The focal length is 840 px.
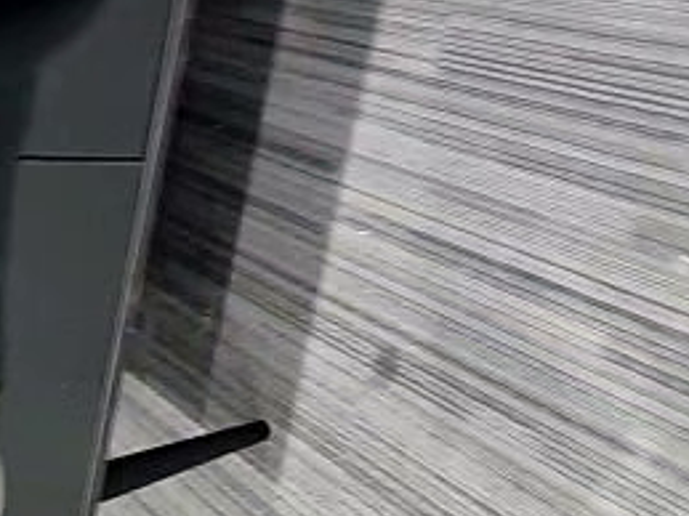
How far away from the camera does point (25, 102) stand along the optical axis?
67mm

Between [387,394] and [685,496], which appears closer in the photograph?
[685,496]

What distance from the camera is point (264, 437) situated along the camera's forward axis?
96.8cm

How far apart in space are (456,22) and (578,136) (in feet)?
0.545

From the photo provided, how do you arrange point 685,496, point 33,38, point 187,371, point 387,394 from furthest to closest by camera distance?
point 187,371, point 387,394, point 685,496, point 33,38

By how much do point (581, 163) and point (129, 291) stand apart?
41.1 cm

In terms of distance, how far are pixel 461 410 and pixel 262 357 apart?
0.883 feet

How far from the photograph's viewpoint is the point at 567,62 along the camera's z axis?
697 millimetres

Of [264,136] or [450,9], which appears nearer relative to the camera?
[450,9]

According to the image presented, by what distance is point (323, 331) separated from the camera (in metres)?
0.900

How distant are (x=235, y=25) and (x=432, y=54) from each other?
0.979 feet

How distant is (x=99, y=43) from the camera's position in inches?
25.53

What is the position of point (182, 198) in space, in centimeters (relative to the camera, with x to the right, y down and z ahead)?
(-20.7, -7.7, 105.9)

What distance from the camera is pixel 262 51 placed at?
94.9cm

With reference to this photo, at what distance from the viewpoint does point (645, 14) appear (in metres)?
0.652

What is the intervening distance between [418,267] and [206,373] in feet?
1.158

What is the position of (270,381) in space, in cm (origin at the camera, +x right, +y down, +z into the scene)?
(-8.4, 13.7, 96.1)

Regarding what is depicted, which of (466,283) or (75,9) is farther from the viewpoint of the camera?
(466,283)

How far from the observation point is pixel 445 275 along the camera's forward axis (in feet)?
2.596

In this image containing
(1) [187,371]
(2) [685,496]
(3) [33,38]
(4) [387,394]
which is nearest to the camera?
(3) [33,38]

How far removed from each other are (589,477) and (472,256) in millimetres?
204

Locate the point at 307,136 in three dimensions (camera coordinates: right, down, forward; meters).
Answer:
(-0.041, -0.133, 0.905)

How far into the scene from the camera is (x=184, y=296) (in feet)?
3.477
